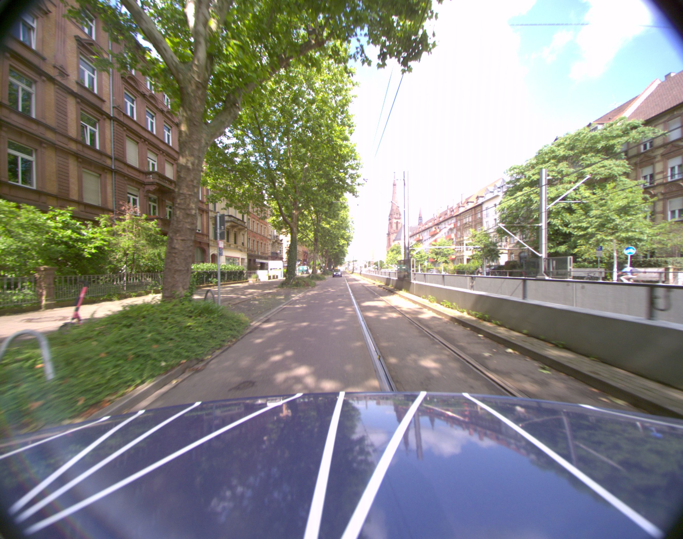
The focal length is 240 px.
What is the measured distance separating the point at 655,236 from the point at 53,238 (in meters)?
38.2

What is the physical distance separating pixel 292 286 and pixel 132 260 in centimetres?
978

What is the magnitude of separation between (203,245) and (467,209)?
56.0m

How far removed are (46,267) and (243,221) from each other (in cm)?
2854

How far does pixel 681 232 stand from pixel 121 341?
35.0 m

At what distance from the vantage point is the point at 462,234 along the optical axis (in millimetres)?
60136

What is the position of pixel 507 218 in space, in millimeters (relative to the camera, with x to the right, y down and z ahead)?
(20640, -6686, 30051)

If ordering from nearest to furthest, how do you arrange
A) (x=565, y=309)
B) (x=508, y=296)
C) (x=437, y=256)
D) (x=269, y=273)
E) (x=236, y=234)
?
(x=565, y=309) < (x=508, y=296) < (x=269, y=273) < (x=236, y=234) < (x=437, y=256)

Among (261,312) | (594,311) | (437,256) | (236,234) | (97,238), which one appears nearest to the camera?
(261,312)

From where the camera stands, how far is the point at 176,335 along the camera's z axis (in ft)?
14.3

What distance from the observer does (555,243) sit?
26.1 meters

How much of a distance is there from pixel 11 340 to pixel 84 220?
13.8m

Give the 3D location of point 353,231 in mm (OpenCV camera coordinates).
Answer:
(2848, -10996, 64521)

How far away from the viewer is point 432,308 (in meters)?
8.82

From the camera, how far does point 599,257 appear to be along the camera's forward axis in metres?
21.0

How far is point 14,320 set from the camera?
7124mm

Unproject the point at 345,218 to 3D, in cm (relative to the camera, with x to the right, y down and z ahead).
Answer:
(59, -1295, 5765)

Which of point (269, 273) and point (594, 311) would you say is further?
point (269, 273)

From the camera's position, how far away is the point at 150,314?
4.65 meters

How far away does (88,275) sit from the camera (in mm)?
9901

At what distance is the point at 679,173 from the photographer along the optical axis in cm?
2188

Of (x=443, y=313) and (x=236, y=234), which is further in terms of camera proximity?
(x=236, y=234)

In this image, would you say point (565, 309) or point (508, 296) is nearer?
point (565, 309)
